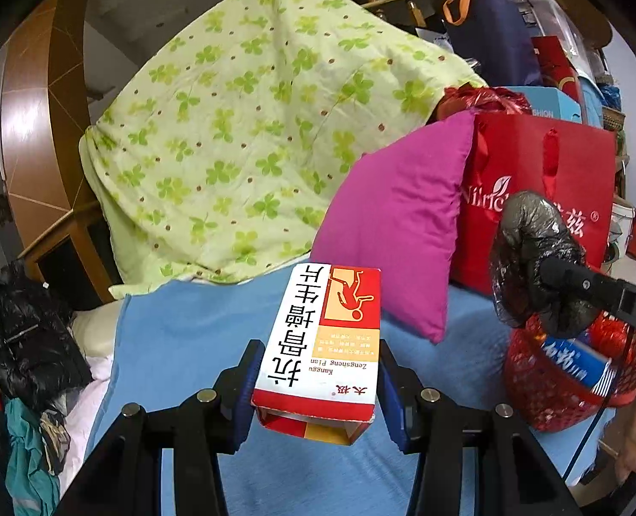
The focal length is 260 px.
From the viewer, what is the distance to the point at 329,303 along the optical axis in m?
0.115

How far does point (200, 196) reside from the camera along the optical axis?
896 mm

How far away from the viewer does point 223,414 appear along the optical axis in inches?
2.51

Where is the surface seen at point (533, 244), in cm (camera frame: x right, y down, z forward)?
(14.9, -1.3, 13.4)

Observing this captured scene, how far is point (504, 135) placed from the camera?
0.312 m

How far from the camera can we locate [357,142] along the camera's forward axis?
28.24 inches

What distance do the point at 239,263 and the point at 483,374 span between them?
0.763 meters

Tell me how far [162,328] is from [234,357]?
254 millimetres

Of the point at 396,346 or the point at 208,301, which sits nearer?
the point at 396,346

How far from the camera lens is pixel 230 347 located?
479mm

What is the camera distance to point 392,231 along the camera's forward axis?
0.401 metres

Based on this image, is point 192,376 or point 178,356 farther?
point 178,356

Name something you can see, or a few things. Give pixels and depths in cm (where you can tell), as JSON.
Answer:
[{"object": "blue sheet", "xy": [179, 336], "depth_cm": 53.9}, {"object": "magenta pillow", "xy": [401, 225], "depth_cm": 39.2}, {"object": "curved wooden headboard", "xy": [30, 115]}, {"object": "green clover-print quilt", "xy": [239, 136], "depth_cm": 89.8}, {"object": "red gift bag", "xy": [545, 178]}, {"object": "basket", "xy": [545, 395]}]

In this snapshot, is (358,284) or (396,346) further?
(396,346)

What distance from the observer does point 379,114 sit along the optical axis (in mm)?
632

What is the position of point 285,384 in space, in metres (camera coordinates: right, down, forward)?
(-0.012, 0.046, 0.087)

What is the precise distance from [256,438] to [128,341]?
47.9cm

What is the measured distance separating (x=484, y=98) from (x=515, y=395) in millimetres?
509
